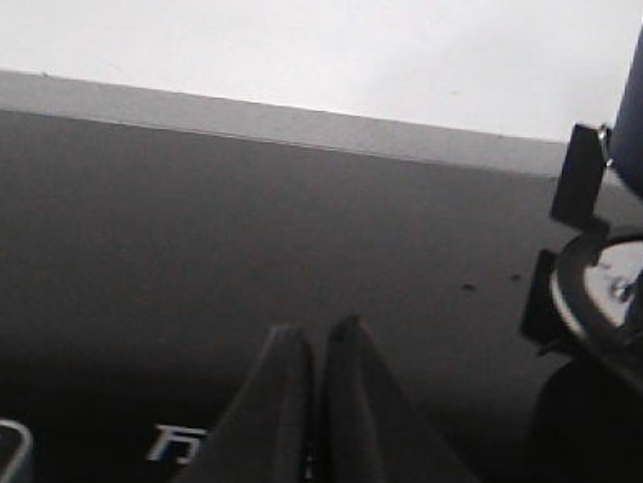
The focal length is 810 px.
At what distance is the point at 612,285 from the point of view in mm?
356

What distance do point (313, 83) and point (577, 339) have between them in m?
0.297

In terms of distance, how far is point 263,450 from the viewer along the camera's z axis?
0.082m

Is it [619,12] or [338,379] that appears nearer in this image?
[338,379]

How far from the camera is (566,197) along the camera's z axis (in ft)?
1.318

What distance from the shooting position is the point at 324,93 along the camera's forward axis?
56.9cm

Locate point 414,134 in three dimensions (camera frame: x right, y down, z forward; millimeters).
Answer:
(63, -73, 551)

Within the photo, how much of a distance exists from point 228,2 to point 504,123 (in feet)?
0.705

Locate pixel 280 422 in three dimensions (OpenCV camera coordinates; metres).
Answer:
(-0.004, 0.019, 0.087)

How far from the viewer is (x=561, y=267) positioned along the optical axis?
365mm

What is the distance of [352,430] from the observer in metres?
0.087

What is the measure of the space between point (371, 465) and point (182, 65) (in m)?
0.506

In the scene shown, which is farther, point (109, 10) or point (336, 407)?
point (109, 10)

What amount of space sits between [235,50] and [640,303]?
0.328 m

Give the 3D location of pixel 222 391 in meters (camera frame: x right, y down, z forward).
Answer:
(-0.033, 0.049, 0.277)

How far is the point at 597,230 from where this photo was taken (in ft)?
1.308

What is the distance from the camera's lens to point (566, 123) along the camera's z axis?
0.585 m

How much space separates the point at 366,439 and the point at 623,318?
273 millimetres

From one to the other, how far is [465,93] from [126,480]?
1.345ft

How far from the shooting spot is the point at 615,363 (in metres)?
0.306
